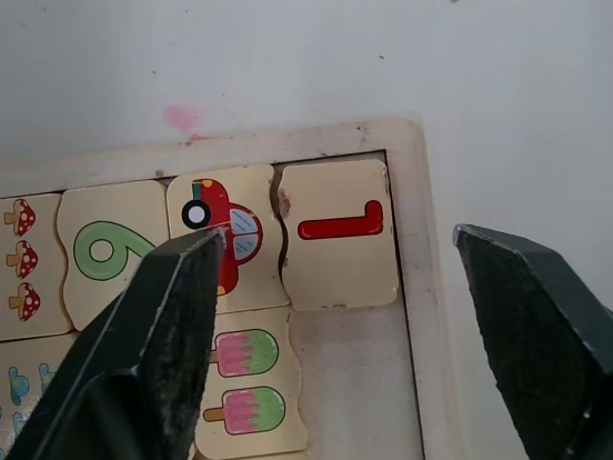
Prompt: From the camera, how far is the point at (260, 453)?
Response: Approx. 4.2 inches

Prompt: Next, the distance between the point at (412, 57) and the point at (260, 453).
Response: Approx. 4.2 inches

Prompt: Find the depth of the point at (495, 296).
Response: Approx. 3.5 inches

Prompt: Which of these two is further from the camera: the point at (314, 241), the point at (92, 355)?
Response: The point at (314, 241)

